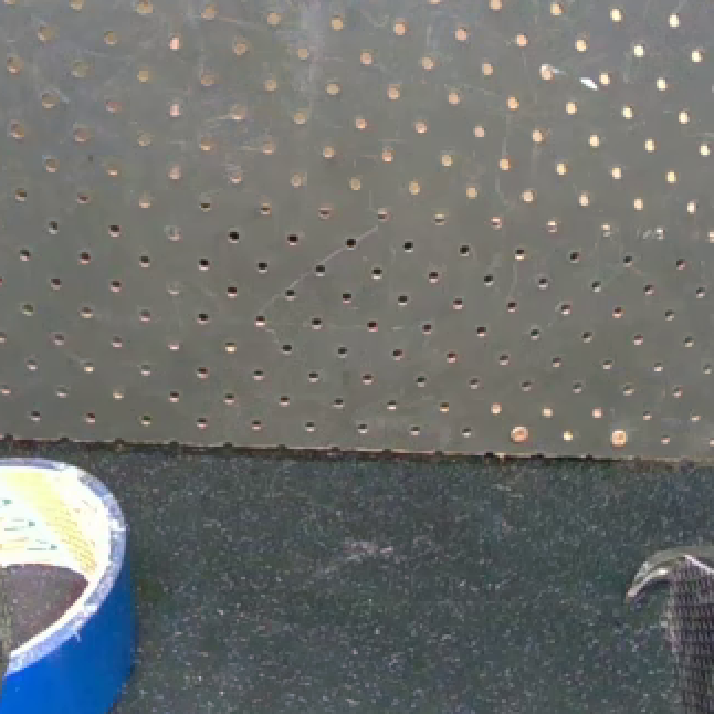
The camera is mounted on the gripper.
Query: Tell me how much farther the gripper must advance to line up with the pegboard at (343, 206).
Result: About 231 mm, forward only.
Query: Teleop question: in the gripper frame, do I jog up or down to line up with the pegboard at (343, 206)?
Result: It's down.
